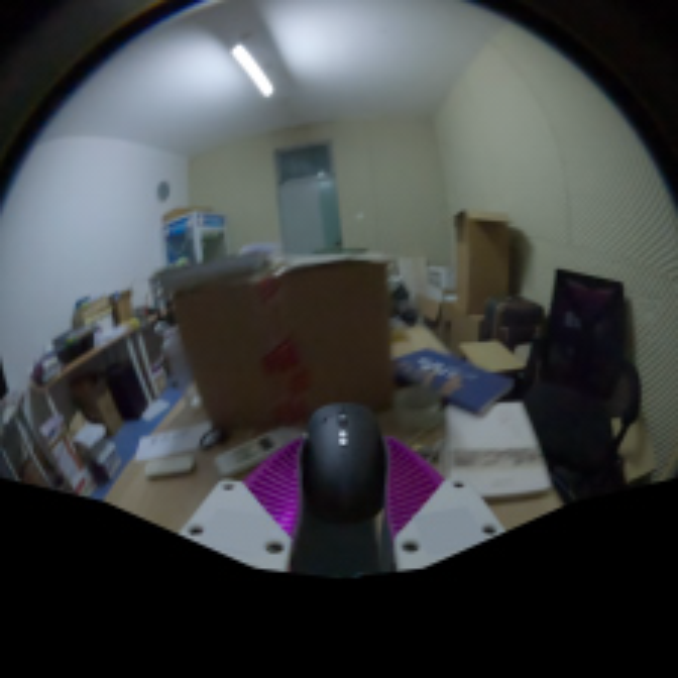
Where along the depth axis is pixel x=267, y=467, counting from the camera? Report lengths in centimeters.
11.4 centimeters.
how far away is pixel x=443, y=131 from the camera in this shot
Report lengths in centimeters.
247.0 centimeters from the camera.
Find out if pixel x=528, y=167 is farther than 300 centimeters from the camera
no
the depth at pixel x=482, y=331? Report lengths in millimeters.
Close to 1714 millimeters.
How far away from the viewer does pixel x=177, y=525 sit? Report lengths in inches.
Maybe 10.5 inches.
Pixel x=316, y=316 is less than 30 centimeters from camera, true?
no
